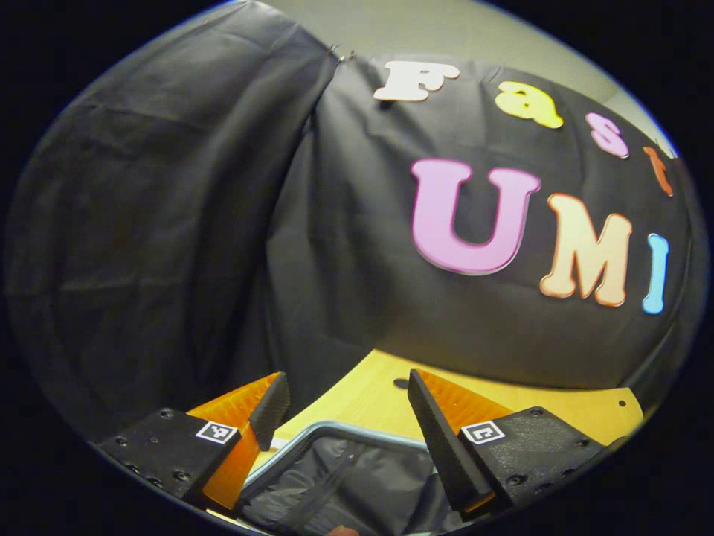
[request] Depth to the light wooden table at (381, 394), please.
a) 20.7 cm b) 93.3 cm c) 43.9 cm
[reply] c) 43.9 cm
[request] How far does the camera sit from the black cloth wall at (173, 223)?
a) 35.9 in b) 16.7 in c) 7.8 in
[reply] b) 16.7 in
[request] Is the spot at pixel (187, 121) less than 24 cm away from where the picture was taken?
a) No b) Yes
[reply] a) No
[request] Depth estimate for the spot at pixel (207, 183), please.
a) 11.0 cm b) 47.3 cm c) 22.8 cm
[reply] b) 47.3 cm
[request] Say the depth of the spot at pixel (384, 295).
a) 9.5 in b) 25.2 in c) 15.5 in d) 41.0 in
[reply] b) 25.2 in
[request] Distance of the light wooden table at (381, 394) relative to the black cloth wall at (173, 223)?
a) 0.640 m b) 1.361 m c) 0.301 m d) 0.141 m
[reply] a) 0.640 m
